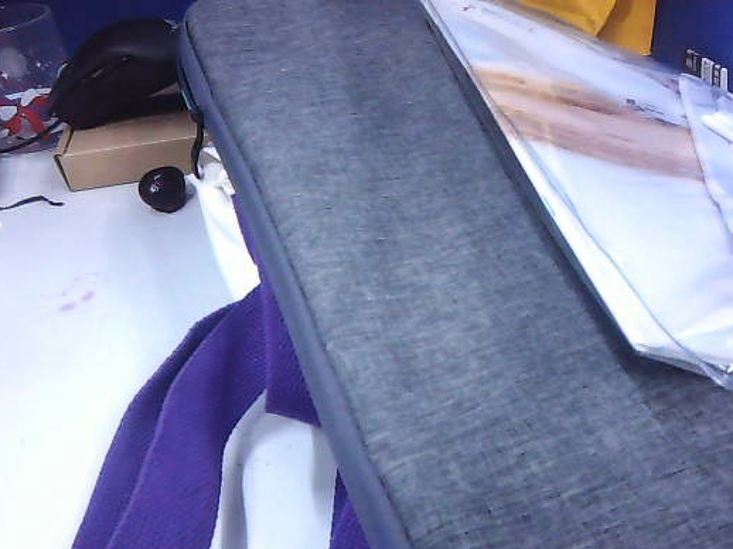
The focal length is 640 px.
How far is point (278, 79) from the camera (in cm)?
30.7
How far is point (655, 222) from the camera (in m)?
0.205
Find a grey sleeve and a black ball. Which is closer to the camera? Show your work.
Grey sleeve: at (494, 353), depth: about 18.2 cm
Black ball: at (163, 188), depth: about 41.2 cm
Comparison: 18.2 < 41.2
Closer to the camera: grey sleeve
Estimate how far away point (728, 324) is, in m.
0.152
